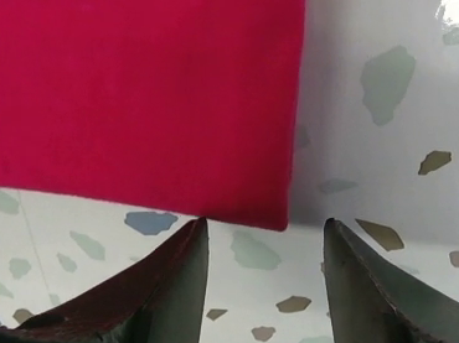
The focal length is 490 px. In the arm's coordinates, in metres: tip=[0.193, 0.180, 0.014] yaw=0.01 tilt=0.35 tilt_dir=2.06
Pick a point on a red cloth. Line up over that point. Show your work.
Red cloth: at (81, 32)
Going straight down, the gripper lands at: (267, 223)
Error right in the picture ≈ -0.048 m
Error up in the picture ≈ 0.058 m
Picture right, in the arm's axes = (cos(yaw), sin(yaw)) = (cos(0.01), sin(0.01)) = (1.000, 0.010)
Picture up, in the arm's axes = (-sin(yaw), cos(yaw)) = (-0.010, 1.000)
Move = error right * picture right + error up * picture up = -0.048 * (1.000, 0.010) + 0.058 * (-0.010, 1.000) = (-0.049, 0.058) m
Target = tip + move = (0.193, 0.180) + (-0.049, 0.058) = (0.144, 0.238) m
Distance to move = sqrt((-0.049)^2 + 0.058^2) = 0.076 m
Lined up before moving (within 0.02 m)? 0.076 >= 0.02, so no
